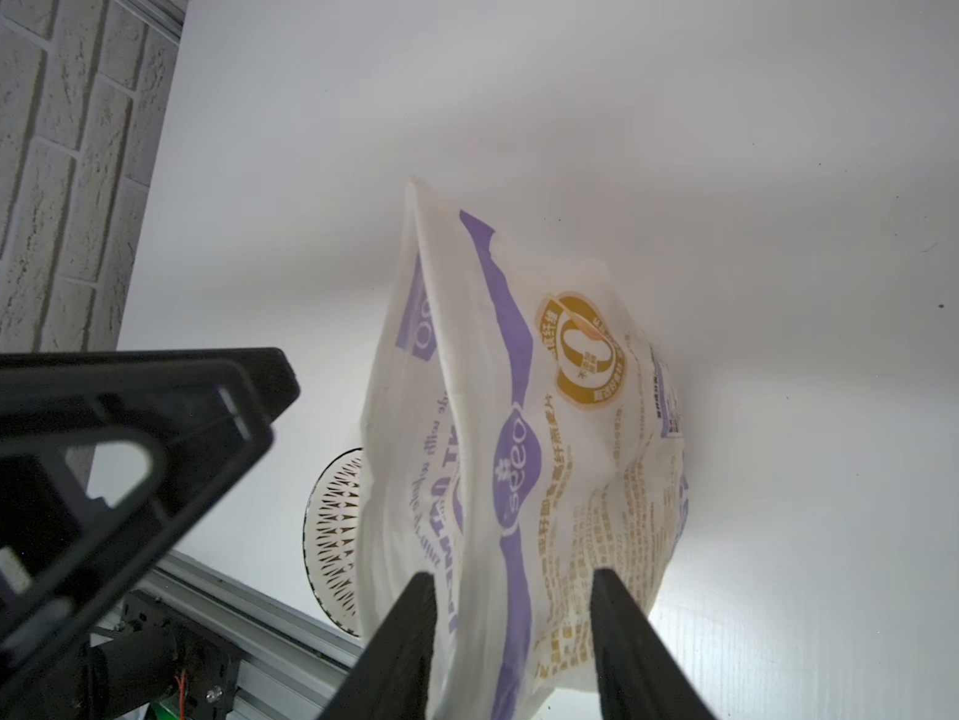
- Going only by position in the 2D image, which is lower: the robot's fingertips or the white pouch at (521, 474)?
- the robot's fingertips
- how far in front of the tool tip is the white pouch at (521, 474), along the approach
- 3 cm
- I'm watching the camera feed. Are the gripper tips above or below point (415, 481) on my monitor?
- below
